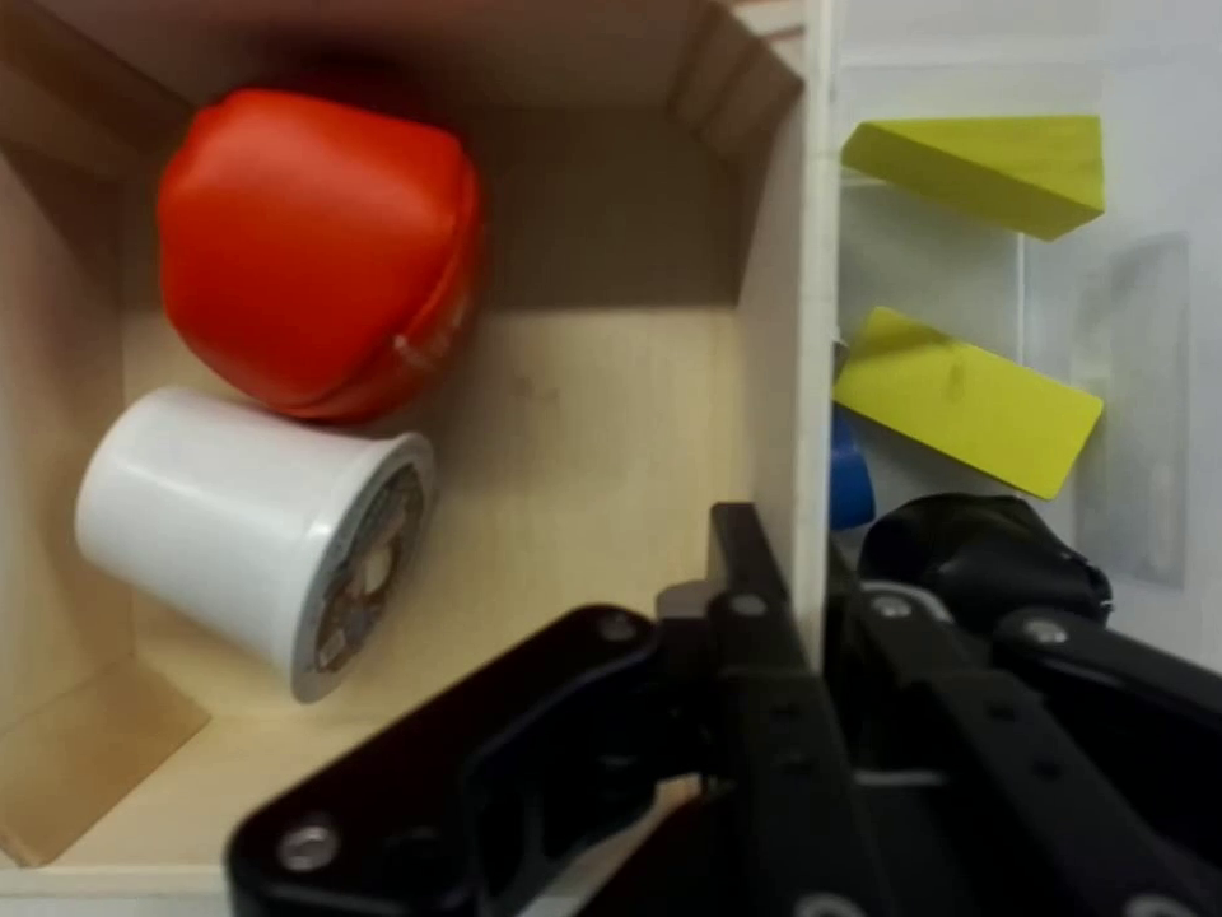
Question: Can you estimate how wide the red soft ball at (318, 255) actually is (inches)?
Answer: Probably around 1.8in.

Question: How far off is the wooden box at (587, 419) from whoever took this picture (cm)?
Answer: Close to 17.8cm.

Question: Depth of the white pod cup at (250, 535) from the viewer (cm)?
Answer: Looks like 14.1cm.

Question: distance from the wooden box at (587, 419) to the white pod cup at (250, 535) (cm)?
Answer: It comes to 6.6cm.

